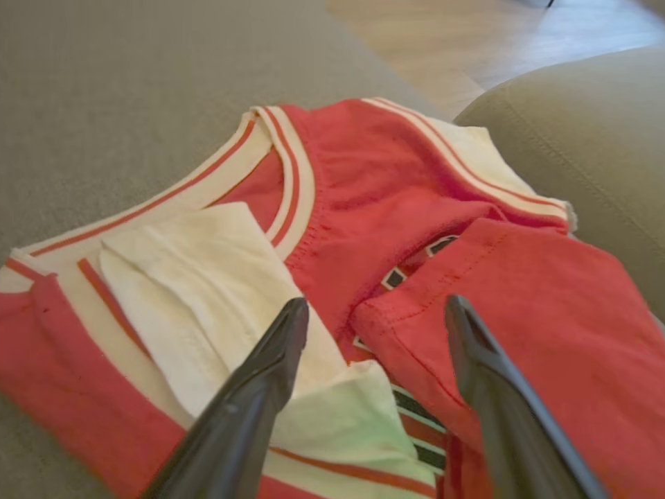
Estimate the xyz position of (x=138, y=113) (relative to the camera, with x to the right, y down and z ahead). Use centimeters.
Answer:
(-12.3, -8.7, 23.8)

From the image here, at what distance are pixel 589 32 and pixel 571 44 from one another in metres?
0.347

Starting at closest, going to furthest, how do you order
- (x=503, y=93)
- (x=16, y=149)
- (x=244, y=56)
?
(x=16, y=149) < (x=244, y=56) < (x=503, y=93)

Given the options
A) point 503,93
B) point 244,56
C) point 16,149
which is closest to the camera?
point 16,149

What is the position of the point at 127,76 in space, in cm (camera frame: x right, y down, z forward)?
(-14.5, -12.2, 26.6)

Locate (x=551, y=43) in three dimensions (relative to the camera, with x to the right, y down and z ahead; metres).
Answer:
(0.998, -0.946, 1.514)

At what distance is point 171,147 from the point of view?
0.720 feet

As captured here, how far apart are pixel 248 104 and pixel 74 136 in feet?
0.350

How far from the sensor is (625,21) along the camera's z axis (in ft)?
6.647

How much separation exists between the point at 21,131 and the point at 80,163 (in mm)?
50

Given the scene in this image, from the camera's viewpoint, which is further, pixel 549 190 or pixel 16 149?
pixel 549 190

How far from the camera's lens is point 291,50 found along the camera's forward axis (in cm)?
33.1

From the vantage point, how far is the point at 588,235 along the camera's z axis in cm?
34.2

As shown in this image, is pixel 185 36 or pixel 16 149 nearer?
pixel 16 149

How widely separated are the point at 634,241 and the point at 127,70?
471mm

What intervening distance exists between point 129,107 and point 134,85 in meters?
0.029

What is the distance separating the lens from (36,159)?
203 mm

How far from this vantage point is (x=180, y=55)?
294mm

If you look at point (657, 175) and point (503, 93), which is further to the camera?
point (503, 93)

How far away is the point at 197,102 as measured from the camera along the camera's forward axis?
0.254 m

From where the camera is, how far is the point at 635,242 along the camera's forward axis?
12.33 inches

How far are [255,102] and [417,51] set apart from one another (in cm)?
116.7

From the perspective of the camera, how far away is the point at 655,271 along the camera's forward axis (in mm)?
304
